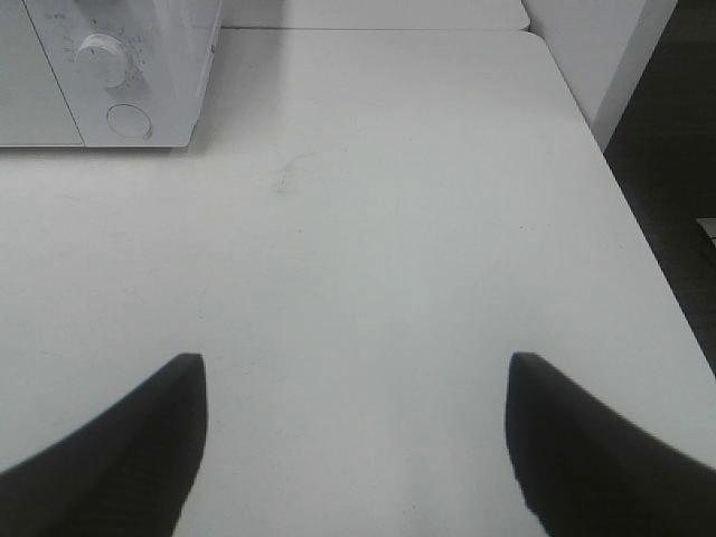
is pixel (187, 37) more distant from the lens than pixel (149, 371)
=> Yes
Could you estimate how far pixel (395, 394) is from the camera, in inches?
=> I'd say 14.9 in.
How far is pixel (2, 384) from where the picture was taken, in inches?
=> 14.9 in.
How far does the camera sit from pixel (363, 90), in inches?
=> Pixel (363, 90) sits about 24.0 in away.
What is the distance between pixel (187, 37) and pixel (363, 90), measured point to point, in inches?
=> I get 7.5 in.
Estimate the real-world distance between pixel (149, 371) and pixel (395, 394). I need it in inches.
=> Around 6.7 in, point to point.
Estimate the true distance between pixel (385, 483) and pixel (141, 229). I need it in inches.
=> Around 11.2 in, point to point.
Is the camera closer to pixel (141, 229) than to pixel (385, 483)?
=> No
